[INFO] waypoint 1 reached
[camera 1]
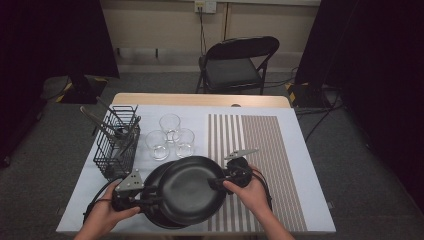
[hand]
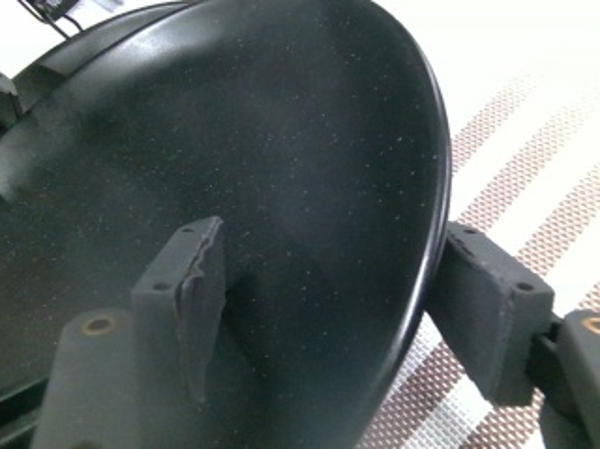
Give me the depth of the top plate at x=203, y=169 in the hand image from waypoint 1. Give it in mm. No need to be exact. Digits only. 164
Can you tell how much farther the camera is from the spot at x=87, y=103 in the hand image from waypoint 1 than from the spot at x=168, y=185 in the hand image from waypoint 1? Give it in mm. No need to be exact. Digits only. 35
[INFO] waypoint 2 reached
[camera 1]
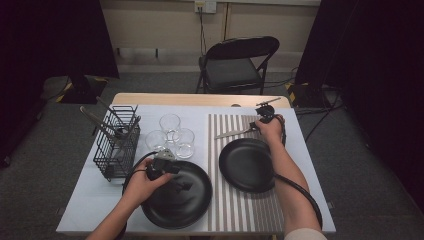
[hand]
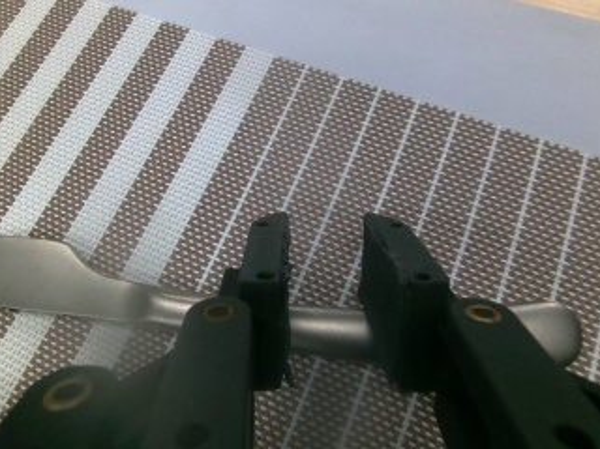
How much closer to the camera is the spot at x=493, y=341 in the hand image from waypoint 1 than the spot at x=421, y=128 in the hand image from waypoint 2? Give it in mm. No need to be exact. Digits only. 55
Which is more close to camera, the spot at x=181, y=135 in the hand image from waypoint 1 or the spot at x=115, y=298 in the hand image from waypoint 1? spot at x=115, y=298 in the hand image from waypoint 1
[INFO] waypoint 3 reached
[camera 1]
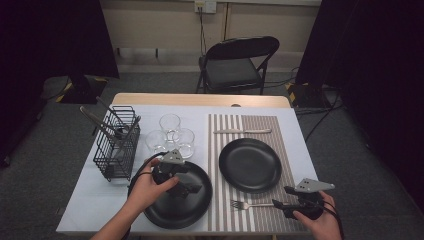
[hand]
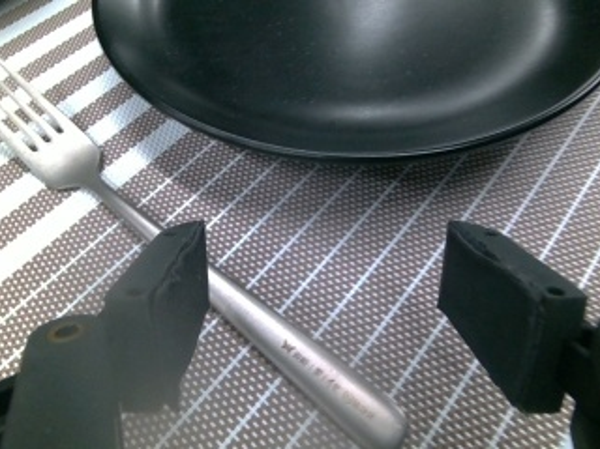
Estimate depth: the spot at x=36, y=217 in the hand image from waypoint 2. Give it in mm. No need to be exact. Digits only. 124
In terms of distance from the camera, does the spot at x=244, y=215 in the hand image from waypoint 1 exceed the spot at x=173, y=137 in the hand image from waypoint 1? no
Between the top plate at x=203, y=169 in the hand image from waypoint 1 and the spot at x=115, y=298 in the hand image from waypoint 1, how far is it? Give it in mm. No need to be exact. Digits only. 59
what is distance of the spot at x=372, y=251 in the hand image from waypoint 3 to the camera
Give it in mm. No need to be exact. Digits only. 130
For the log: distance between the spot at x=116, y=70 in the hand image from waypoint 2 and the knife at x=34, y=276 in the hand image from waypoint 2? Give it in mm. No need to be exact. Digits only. 80
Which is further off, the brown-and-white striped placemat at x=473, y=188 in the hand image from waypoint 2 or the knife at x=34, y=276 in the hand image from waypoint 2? brown-and-white striped placemat
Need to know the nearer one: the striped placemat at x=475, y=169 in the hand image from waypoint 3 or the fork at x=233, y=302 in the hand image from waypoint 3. fork
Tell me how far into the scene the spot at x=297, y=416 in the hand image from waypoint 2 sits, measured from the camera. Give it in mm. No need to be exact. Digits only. 103
